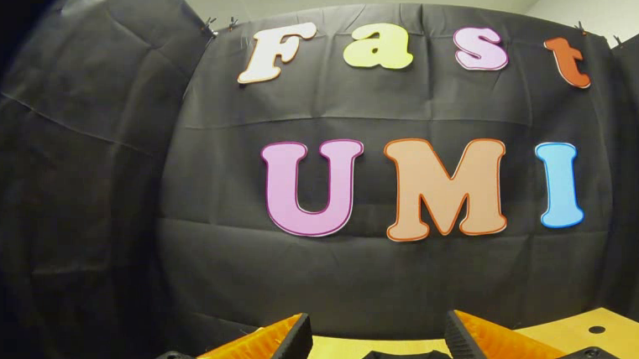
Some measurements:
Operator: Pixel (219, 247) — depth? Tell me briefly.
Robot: About 75.0 centimetres from the camera.
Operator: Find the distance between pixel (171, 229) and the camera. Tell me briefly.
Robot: That's 80.7 centimetres.
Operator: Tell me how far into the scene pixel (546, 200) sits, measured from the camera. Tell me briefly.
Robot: Somewhere near 50.6 centimetres.
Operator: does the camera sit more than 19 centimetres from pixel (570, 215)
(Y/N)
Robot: Y.
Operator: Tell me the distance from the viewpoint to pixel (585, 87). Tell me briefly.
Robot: 47.8 centimetres or so.
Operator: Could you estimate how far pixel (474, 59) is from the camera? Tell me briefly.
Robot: The camera is 65.6 centimetres from pixel (474, 59).
